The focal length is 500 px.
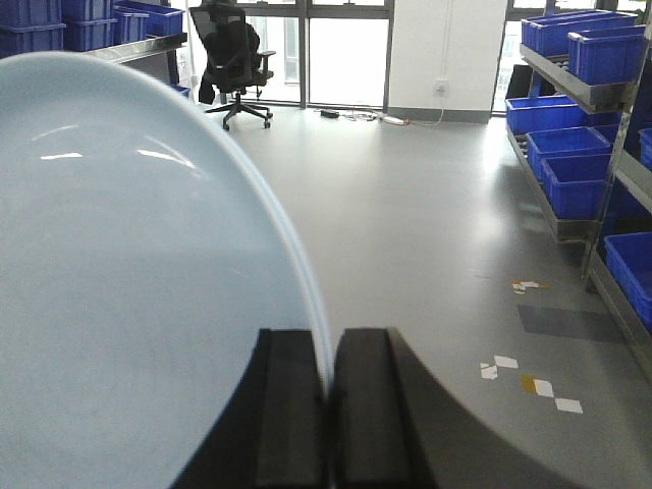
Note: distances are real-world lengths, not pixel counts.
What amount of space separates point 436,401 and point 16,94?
14.6 cm

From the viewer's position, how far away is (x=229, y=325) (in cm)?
14.0

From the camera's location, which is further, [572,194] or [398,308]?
[572,194]

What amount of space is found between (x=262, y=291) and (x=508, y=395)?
1547 mm

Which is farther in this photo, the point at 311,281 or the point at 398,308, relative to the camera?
the point at 398,308

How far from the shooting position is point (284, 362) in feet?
0.322

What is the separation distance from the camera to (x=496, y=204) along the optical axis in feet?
9.453

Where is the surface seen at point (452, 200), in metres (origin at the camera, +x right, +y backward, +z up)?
(0.737, -2.927, 0.160)

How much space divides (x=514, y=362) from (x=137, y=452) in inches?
65.74

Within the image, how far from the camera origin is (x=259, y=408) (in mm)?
85

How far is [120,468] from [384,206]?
107.36 inches

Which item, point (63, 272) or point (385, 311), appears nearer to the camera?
point (63, 272)

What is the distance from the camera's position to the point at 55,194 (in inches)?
6.02

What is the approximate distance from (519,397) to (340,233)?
1.223 meters

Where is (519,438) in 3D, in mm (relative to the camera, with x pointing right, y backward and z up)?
(515, -1353, -564)

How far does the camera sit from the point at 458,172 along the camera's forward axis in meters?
3.382

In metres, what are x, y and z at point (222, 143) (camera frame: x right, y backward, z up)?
(-0.027, -0.132, 0.022)

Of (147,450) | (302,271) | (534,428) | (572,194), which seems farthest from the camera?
(572,194)

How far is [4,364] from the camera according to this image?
0.656 feet

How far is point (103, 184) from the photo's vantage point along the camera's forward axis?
14.9cm

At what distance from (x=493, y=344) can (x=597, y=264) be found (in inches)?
22.33

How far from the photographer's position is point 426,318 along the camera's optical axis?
73.01 inches

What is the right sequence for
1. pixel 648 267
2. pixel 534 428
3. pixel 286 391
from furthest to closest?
pixel 648 267 → pixel 534 428 → pixel 286 391
